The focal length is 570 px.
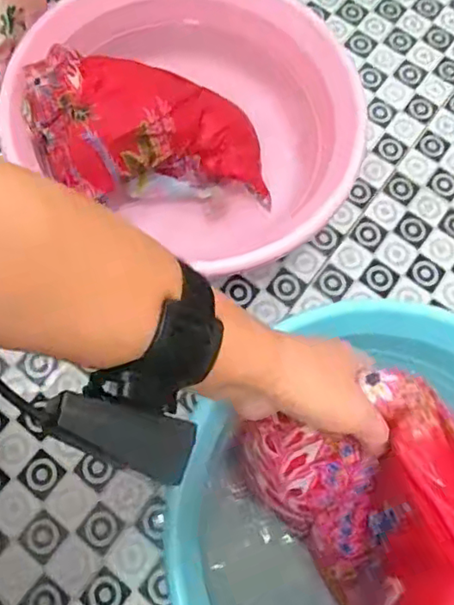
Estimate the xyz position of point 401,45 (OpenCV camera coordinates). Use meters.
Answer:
(0.233, -0.345, 0.743)

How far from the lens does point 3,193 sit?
200 millimetres

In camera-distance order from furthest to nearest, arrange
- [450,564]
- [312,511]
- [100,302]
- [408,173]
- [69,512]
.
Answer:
[408,173] > [69,512] > [312,511] > [450,564] > [100,302]

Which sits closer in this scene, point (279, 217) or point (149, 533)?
point (149, 533)

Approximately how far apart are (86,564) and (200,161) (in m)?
0.392

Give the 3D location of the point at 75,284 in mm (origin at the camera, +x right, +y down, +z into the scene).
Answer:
(-63, -8, 232)

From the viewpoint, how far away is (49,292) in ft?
0.746

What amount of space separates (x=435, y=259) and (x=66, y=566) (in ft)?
1.616

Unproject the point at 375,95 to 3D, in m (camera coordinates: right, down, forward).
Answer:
(0.188, -0.265, 0.714)

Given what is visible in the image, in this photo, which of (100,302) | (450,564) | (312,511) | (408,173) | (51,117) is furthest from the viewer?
(408,173)

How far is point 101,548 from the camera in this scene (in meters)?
0.537

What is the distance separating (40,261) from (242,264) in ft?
0.983

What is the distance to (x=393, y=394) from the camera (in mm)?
343

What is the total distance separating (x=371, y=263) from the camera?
0.646 m

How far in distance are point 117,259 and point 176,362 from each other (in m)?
0.062

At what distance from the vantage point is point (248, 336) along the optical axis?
288mm

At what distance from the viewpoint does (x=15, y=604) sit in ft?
1.697

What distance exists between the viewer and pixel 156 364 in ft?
0.897

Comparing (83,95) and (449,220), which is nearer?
(83,95)

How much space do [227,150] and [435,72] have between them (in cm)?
35.5

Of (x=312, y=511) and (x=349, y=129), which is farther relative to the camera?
(x=349, y=129)

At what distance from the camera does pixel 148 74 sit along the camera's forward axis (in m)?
0.528

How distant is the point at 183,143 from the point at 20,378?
0.945 ft
